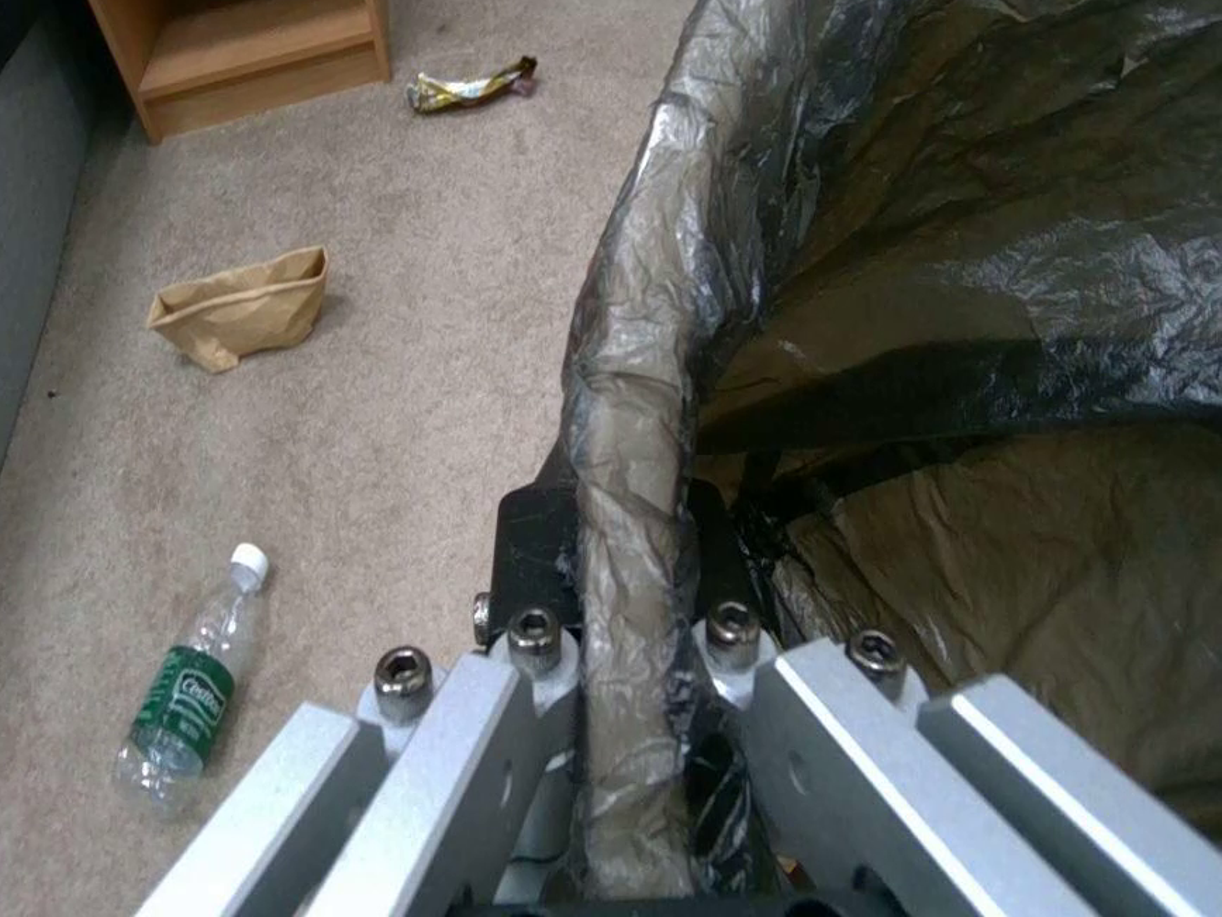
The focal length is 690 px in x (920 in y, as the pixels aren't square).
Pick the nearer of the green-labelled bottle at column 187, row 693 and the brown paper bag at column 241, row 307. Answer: The closer one is the green-labelled bottle.
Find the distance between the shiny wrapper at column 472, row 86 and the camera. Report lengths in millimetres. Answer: I'd say 988 millimetres.
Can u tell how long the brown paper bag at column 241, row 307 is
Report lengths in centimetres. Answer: That's around 17.2 centimetres.
